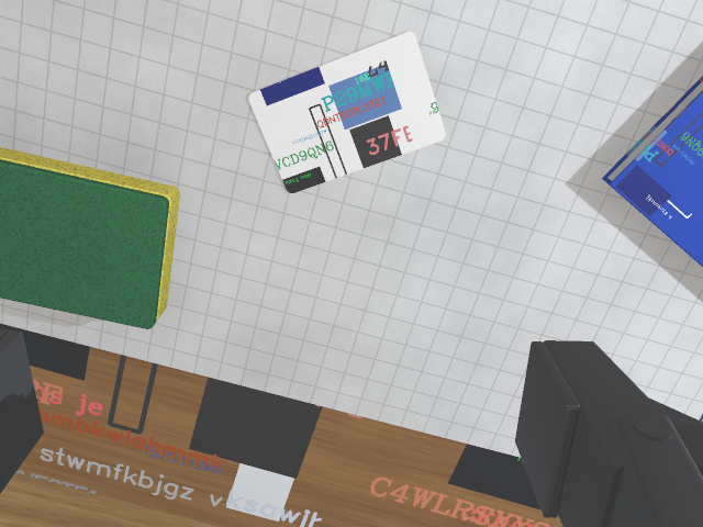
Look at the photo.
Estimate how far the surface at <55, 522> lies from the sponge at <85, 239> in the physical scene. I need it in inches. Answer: 18.0
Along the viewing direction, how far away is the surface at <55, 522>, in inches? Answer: 24.5
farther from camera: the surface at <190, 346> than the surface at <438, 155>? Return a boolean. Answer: true
